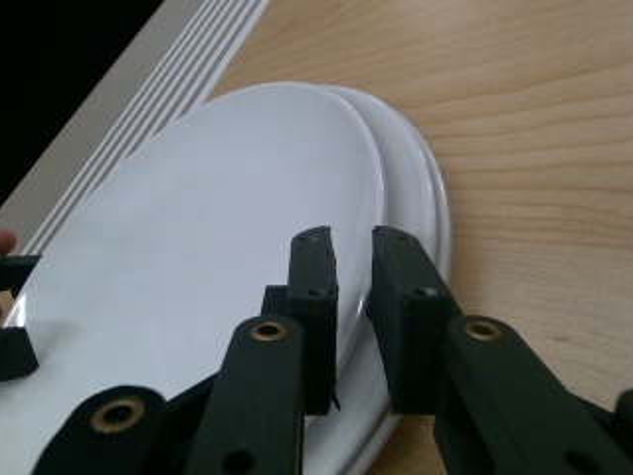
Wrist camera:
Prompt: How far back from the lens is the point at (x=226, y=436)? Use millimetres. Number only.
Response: 49

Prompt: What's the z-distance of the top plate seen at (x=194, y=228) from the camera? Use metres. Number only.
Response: 0.214

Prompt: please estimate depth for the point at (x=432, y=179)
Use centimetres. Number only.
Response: 13.5

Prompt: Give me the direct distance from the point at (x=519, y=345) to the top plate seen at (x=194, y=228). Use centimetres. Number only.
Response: 17.5

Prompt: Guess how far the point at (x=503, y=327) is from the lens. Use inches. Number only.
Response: 2.8

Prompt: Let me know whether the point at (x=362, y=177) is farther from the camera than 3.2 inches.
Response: yes

